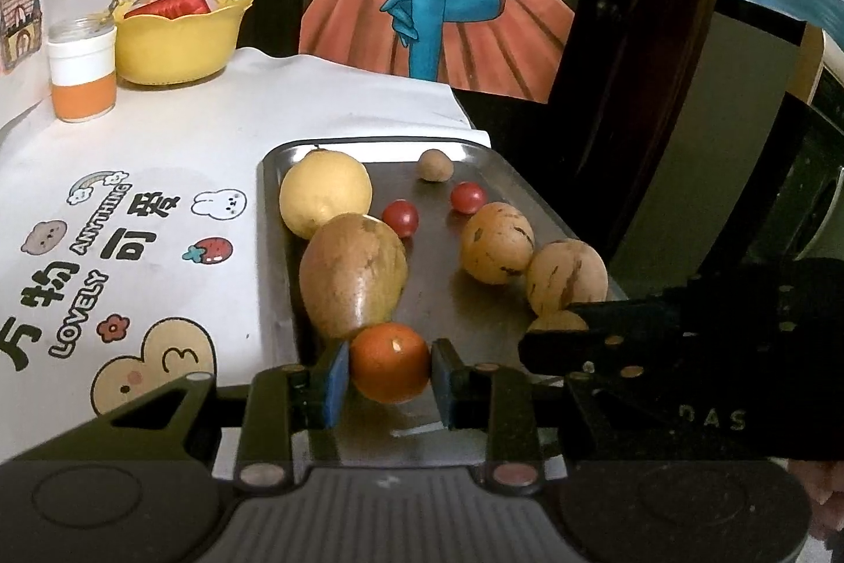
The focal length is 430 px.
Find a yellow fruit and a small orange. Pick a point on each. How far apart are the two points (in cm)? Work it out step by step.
Yellow fruit: pixel (328, 184), depth ≈ 24.1 cm
Small orange: pixel (390, 360), depth ≈ 15.1 cm
Difference across the image ≈ 8.3 cm
Depth difference = 24.1 − 15.1 = 9.0 cm
Distance = √(difference across the image² + depth difference²) = √(8.3² + 9.0²) = 12.2 cm
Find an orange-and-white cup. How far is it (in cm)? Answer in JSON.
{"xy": [82, 75], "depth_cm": 33.6}
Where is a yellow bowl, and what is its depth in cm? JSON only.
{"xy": [157, 49], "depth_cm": 40.2}
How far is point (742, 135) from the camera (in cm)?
51.8
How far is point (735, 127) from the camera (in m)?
0.531
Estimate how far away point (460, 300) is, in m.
0.243
